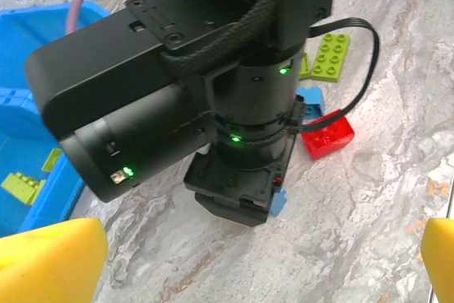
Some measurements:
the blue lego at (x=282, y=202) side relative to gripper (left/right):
right
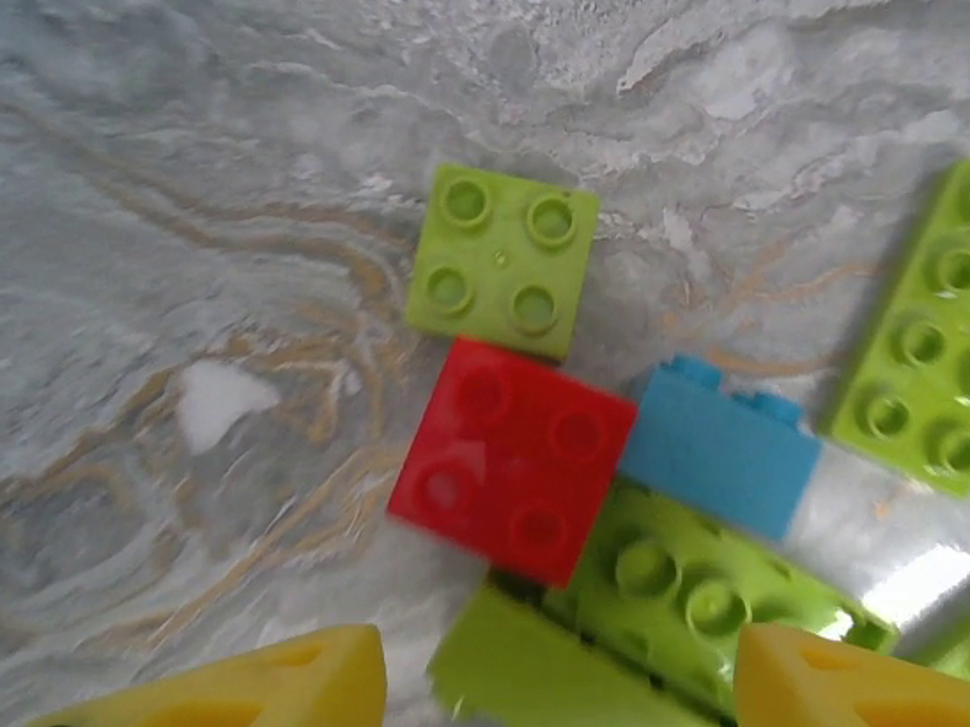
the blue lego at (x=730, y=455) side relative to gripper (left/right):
right
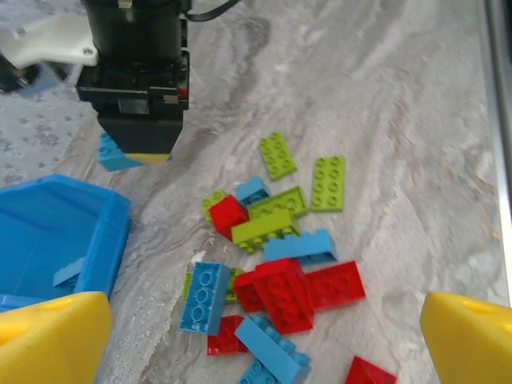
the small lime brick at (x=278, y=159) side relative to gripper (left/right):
right
